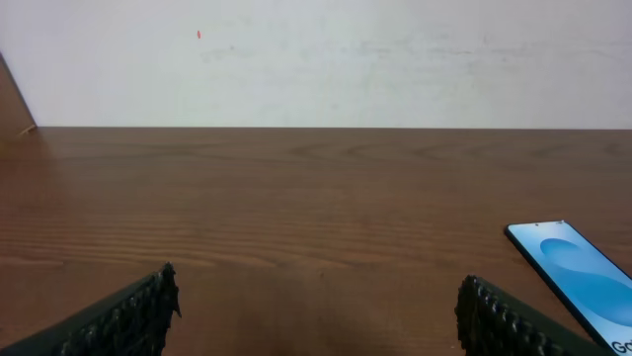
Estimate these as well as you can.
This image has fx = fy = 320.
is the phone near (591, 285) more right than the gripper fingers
Yes
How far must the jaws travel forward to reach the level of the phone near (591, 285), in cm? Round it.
15
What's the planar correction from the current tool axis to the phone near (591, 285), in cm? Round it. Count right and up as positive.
[25, -15]
